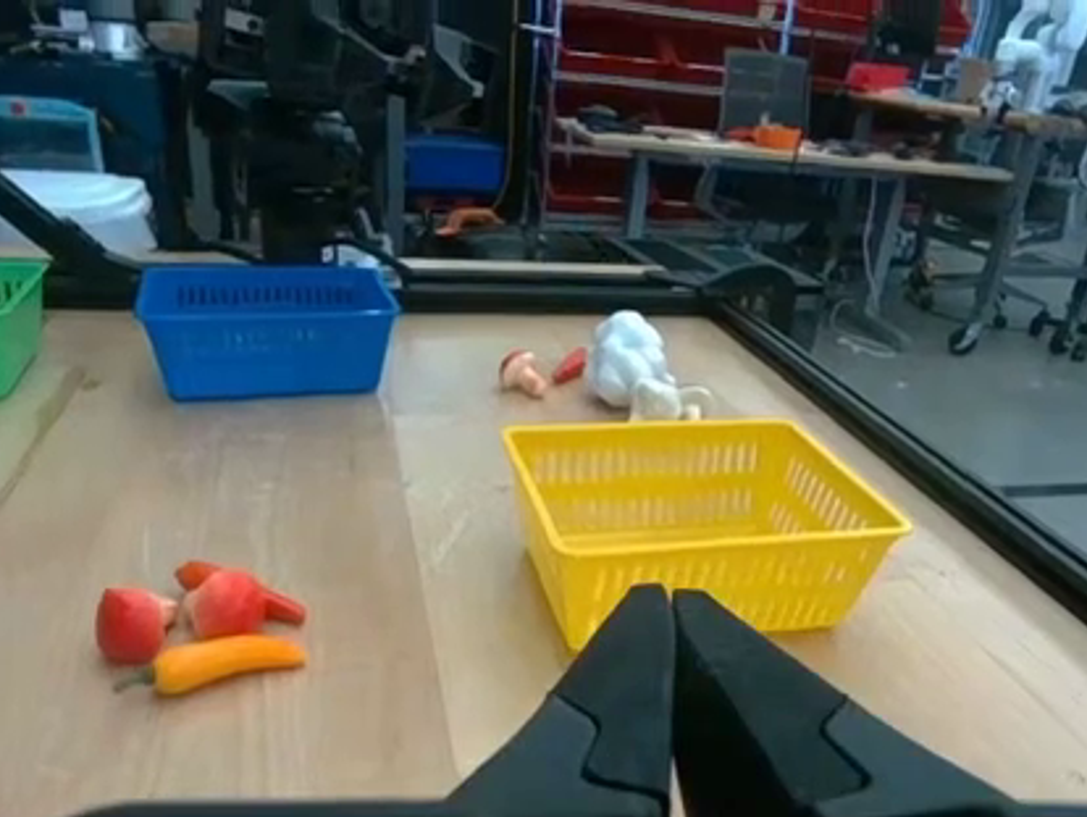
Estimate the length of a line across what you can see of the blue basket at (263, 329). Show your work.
True span ~ 13.6 cm
Edge pixels: (148, 333), (389, 333)
Span in the image = 389 - 148 = 241 px
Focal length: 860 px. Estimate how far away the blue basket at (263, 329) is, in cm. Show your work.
Depth = focal length * true span / span in the image = 860 * 13.6 / 241 = 48.5 cm
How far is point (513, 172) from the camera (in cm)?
364.8
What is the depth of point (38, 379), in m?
0.53
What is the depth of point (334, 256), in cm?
67.4
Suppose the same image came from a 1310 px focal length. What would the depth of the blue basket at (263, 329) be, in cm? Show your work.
Depth = focal length * true span / span in the image = 1310 * 13.6 / 241 = 73.9 cm
